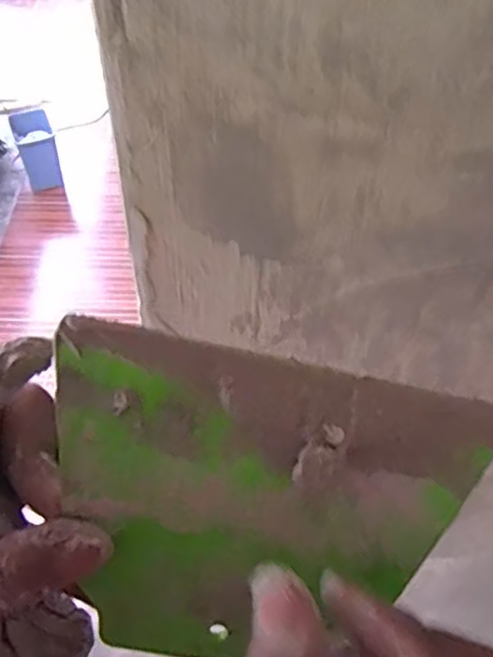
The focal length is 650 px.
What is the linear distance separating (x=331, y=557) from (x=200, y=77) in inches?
7.01

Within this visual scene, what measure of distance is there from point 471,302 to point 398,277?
0.048 meters

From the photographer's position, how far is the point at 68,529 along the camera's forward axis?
0.182 m

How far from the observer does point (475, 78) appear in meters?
0.248

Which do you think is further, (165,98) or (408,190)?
(408,190)

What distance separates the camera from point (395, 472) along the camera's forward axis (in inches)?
7.48

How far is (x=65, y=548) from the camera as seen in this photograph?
0.590ft

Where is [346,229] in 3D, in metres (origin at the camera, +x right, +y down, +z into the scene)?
(0.048, -0.048, 0.312)

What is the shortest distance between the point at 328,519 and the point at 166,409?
0.060 meters

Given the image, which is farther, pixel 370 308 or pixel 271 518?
pixel 370 308

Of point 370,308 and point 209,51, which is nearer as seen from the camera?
point 209,51

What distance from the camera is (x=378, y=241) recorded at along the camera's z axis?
0.317 m

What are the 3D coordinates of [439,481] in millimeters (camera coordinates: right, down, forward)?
(57, 45, 193)

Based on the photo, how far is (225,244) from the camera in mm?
316

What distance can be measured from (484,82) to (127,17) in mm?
137

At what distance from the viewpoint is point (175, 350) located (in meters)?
0.171

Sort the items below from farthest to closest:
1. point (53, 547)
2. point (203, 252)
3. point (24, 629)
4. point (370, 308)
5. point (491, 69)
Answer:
point (370, 308), point (203, 252), point (491, 69), point (24, 629), point (53, 547)

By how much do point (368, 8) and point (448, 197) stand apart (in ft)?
0.327

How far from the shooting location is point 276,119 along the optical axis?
0.858 feet

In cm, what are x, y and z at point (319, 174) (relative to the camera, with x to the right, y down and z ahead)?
(3.2, -6.8, 28.5)

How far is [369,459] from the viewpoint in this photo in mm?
187

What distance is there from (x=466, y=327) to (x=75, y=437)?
26.1 centimetres

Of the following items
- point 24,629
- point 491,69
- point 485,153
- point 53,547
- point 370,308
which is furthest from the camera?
point 370,308
